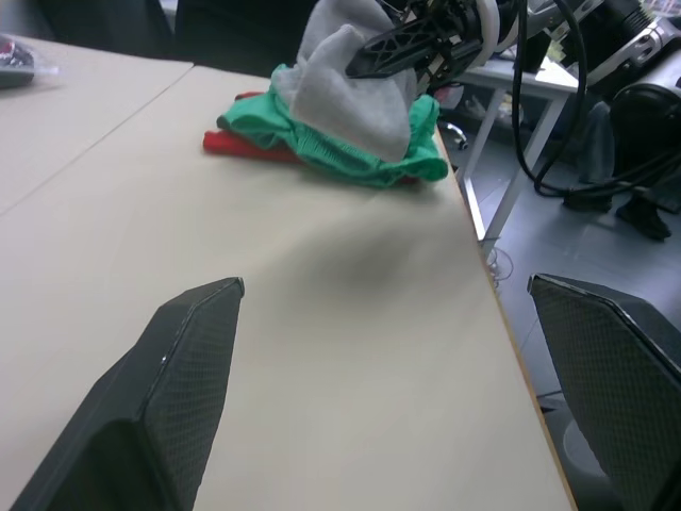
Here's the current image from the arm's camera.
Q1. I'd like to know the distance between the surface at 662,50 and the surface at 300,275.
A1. approximately 32.4 centimeters

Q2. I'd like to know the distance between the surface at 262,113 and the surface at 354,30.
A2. approximately 21.3 centimeters

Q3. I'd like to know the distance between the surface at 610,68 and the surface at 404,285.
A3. approximately 23.6 centimeters

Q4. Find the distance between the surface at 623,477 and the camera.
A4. approximately 6.8 centimeters

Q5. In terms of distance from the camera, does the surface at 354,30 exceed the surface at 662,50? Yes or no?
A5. no

